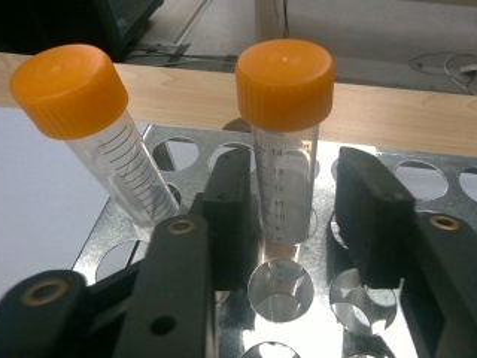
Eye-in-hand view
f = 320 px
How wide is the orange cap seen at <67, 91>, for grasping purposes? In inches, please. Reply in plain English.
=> 0.8 inches, roughly.
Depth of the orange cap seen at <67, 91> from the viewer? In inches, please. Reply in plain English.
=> Looks like 2.5 inches.
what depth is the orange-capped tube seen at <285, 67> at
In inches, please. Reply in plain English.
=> About 2.6 inches.
